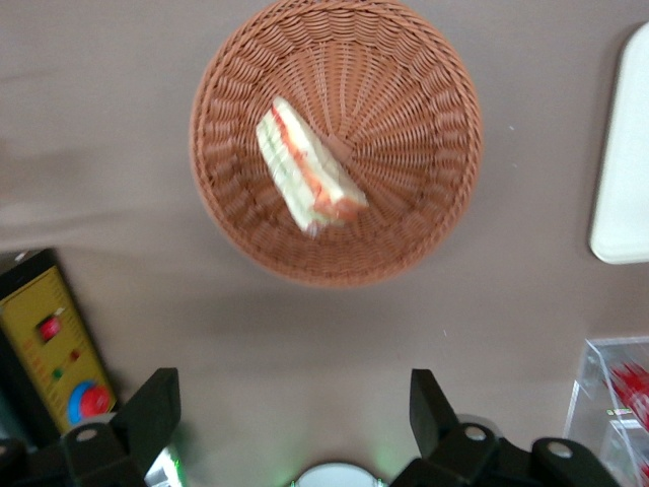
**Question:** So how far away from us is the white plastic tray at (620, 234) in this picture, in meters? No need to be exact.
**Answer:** Its depth is about 0.47 meters.

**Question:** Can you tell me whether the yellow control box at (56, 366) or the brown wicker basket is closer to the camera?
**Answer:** The brown wicker basket.

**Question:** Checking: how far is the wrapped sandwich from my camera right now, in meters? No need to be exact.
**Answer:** It's about 0.34 meters away.

